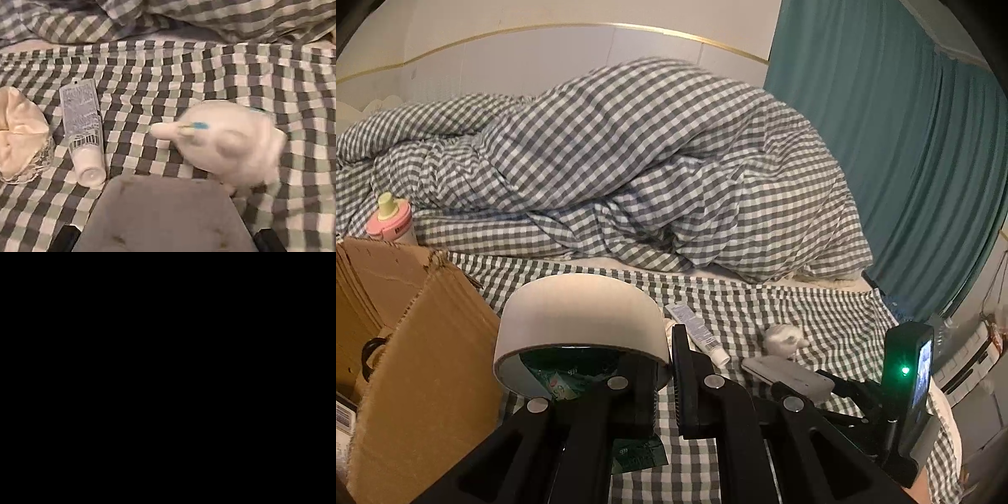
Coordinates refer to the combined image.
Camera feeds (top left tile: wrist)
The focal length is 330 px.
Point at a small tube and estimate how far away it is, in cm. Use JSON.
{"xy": [83, 130], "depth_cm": 22.9}
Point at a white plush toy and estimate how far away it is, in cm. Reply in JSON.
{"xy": [228, 146], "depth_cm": 16.4}
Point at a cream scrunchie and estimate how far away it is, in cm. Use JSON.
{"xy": [12, 127], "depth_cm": 22.3}
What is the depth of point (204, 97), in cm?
24.7
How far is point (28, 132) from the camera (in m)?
0.22
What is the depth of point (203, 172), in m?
0.20
